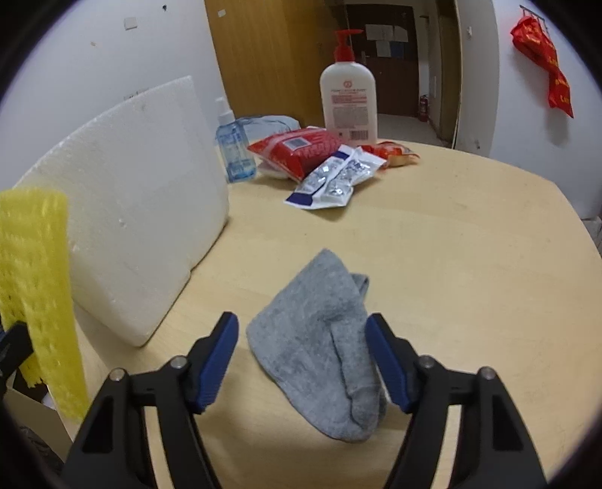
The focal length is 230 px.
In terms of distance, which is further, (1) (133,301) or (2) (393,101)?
(2) (393,101)

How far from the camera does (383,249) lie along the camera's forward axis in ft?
0.614

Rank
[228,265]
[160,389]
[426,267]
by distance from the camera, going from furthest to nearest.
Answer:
[228,265] > [426,267] > [160,389]

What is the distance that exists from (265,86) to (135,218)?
5.352 ft

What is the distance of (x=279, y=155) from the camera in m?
0.256

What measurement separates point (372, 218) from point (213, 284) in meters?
0.161

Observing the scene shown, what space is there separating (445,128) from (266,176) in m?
2.824

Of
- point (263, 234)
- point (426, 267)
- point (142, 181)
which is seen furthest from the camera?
point (263, 234)

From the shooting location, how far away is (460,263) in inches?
6.41

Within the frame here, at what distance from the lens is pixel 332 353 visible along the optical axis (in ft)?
0.404

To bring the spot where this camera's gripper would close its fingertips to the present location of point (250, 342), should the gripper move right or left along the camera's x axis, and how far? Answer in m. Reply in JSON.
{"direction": "left", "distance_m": 0.034}

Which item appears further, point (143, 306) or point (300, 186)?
point (300, 186)

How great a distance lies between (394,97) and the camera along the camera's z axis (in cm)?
287.2

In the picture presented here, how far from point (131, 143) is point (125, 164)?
15mm

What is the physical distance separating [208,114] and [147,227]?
1.595 meters

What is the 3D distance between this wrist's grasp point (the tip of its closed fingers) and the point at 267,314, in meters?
0.029

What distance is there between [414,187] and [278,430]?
0.276 meters

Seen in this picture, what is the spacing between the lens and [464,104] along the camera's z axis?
1.245 m

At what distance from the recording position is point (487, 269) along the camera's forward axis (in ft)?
0.501

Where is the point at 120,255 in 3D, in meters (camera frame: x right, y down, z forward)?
(-0.124, 0.000, 0.123)

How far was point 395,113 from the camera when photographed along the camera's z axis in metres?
3.066

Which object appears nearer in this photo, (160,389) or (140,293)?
(160,389)

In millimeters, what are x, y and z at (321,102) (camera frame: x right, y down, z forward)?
(167, -1313, 1656)

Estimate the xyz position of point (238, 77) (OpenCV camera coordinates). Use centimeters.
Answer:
(-45.5, -129.3, 125.4)

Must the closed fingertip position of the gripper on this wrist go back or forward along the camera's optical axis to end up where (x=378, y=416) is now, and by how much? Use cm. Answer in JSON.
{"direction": "back", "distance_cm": 3.4}

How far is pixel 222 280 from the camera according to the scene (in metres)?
0.191

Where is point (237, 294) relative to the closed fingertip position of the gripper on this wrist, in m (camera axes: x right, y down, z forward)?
(-0.053, -0.006, 0.049)
